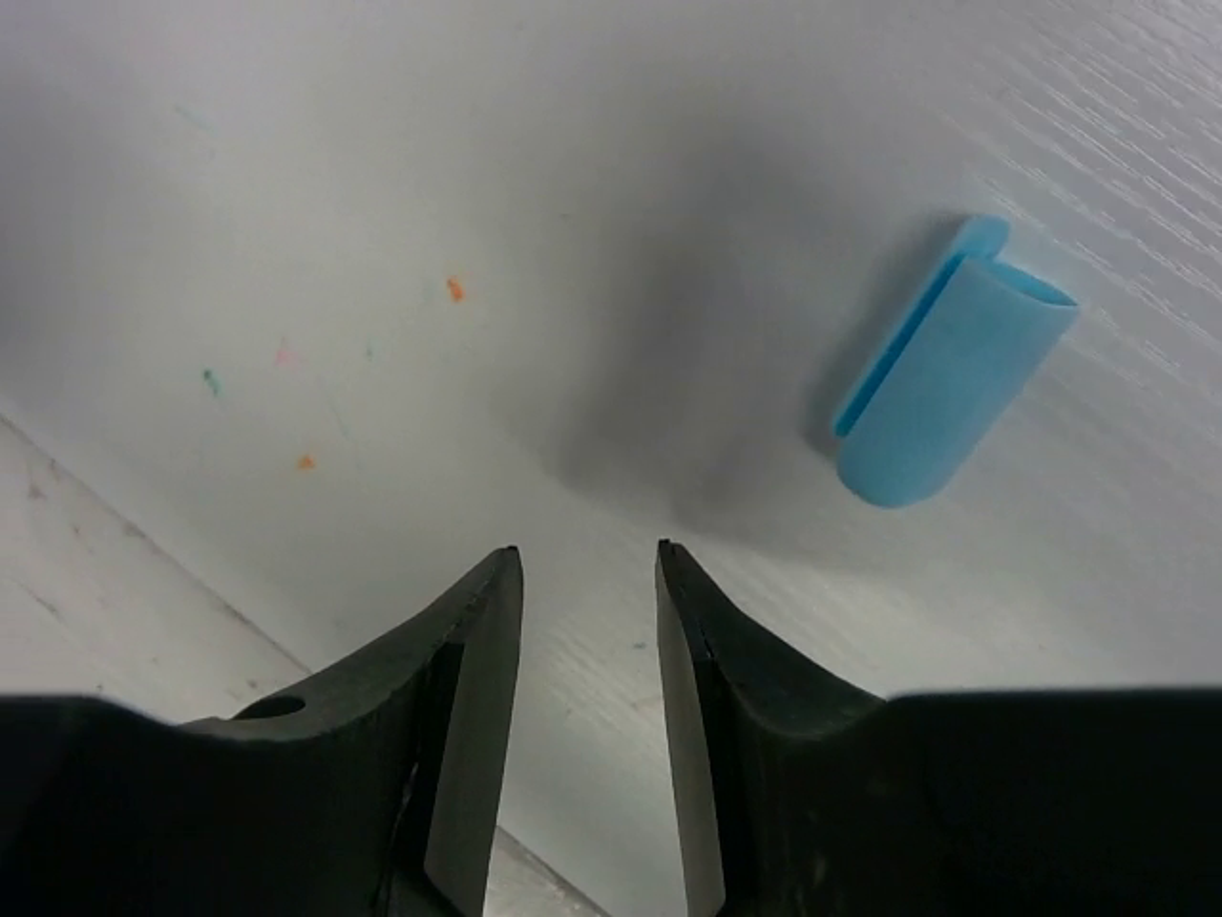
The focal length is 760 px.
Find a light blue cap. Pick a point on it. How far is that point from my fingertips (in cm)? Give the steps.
Where the fingertips would meet: pixel (588, 561), depth ≈ 14.9 cm
Light blue cap: pixel (982, 325), depth ≈ 11.6 cm
Forward = object depth - fingertip depth = 11.6 - 14.9 = -3.3 cm
Right of the fingertips ≈ 6.2 cm
Down from the fingertips ≈ -4.1 cm
Total distance = √(forward² + right² + down²) = √((-3.3)² + 6.2² + (-4.1)²) = 8.1 cm
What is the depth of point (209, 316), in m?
0.183
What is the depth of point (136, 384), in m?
0.205
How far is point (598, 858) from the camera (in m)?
0.212
